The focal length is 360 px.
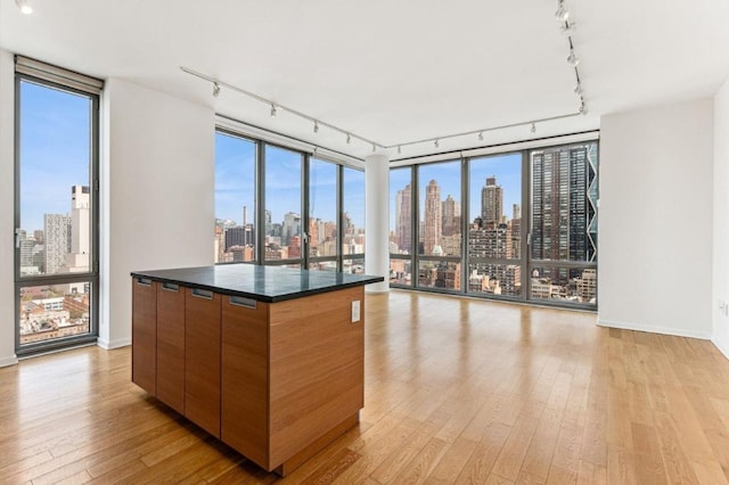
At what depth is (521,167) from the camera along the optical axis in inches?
249

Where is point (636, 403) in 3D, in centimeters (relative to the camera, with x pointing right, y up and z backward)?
(193, -114, -254)

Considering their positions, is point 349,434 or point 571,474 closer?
point 571,474

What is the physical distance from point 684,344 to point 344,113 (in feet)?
16.0

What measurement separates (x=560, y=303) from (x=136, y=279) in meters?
5.99

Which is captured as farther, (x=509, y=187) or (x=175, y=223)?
(x=509, y=187)

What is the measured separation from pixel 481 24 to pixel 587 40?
95cm

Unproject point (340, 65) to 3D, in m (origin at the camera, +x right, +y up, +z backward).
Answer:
(-0.24, 1.72, -3.47)

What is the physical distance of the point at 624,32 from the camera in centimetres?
283

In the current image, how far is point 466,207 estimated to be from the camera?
696cm

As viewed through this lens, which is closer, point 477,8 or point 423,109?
point 477,8

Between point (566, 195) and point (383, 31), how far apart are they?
4.45m

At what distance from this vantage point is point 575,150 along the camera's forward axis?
582 cm

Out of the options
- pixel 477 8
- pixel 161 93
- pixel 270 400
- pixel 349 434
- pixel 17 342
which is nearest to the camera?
pixel 270 400

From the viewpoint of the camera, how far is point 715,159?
4027 millimetres

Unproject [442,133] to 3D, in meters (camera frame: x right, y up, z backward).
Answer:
(1.25, 1.74, -5.74)

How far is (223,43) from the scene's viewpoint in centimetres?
305

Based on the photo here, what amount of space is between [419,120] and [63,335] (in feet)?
16.2

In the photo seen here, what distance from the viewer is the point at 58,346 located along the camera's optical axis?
3625 millimetres

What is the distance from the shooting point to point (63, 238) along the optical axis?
3.65 metres

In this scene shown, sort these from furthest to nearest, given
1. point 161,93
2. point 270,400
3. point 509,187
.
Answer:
point 509,187 → point 161,93 → point 270,400

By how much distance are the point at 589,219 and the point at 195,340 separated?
5875mm

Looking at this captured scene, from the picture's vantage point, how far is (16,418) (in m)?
2.29
